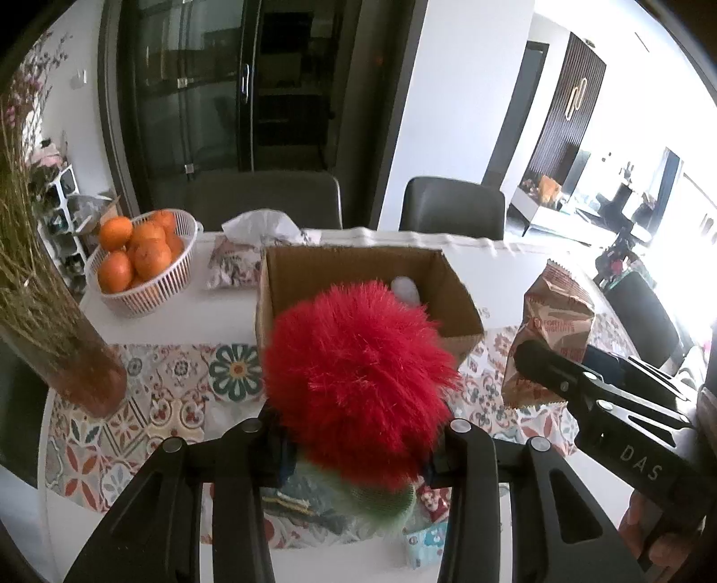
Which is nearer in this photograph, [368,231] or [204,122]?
[368,231]

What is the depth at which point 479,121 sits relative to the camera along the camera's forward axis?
113.1 centimetres

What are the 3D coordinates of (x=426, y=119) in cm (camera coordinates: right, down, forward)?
(35.7, -92.8, 112.5)

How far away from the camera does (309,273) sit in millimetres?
353

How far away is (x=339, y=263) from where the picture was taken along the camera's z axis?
34.8 cm

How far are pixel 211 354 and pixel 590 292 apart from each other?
3.354 ft

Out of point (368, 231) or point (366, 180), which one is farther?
point (366, 180)

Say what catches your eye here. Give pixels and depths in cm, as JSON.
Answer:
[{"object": "bag", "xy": [551, 332], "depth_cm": 12.0}, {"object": "open cardboard box", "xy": [287, 274], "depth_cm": 34.7}, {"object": "tissue pack", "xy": [251, 251], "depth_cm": 44.1}, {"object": "fluffy red ball", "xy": [359, 377], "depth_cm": 7.0}]

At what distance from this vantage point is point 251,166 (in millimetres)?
1270

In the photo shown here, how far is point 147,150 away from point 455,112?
5.490ft

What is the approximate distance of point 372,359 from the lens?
0.072m

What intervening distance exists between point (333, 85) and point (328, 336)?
5.165ft

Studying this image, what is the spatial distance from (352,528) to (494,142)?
68.85 inches

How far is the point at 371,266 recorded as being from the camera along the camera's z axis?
360mm

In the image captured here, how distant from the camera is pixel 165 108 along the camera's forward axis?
88.3cm

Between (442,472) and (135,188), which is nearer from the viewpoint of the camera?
(442,472)

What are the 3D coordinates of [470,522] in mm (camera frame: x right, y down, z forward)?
(25, 46, 41)

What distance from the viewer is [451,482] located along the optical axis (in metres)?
0.065
